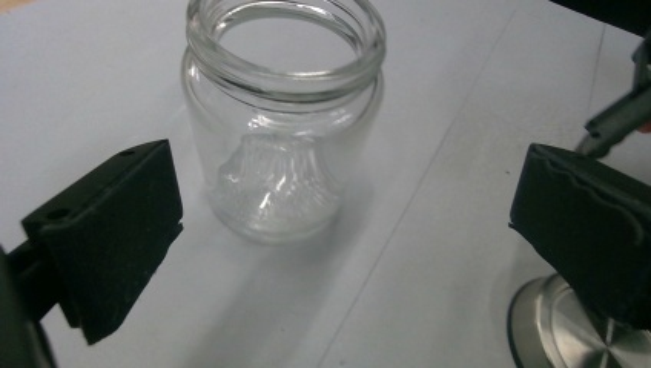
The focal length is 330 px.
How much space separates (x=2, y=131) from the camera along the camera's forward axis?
18.0 centimetres

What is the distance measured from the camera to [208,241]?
6.50 inches

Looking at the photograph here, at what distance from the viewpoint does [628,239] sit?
2.38 inches

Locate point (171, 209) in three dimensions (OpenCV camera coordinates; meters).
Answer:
(-0.037, 0.006, 0.080)

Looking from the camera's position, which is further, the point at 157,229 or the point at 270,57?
the point at 270,57

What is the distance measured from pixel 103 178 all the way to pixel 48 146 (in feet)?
0.515

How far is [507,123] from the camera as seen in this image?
25.2cm

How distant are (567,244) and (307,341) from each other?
11.2cm

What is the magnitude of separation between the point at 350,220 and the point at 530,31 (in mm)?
305

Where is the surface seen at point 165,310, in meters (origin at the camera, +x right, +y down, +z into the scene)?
(-0.070, 0.055, 0.145)

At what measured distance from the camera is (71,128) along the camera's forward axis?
7.40 inches

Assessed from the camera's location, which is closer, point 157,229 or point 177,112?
point 157,229

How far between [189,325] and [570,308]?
17.5cm

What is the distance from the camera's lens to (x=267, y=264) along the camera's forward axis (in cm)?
16.4

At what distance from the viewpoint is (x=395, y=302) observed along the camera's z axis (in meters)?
0.163

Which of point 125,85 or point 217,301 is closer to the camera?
point 217,301

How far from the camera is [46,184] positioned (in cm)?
16.8

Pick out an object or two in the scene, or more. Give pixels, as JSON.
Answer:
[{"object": "jar", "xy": [283, 123]}]
